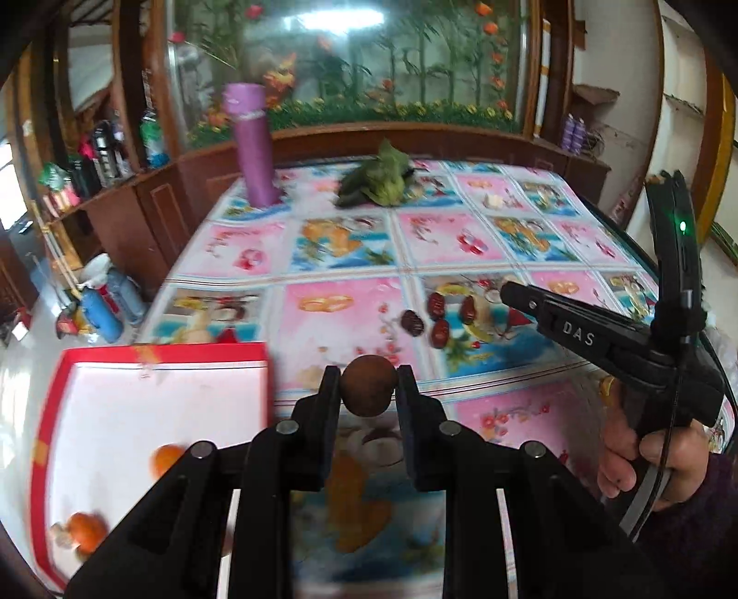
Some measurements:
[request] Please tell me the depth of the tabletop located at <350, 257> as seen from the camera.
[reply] 336 mm
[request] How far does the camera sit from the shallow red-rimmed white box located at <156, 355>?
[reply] 194 mm
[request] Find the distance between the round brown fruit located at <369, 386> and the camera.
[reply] 108 mm
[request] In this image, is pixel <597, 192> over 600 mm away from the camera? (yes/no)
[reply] yes
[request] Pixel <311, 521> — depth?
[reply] 142 mm
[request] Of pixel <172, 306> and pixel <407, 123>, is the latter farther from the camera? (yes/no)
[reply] yes
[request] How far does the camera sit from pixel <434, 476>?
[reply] 65 mm
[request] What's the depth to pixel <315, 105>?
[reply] 1052 mm
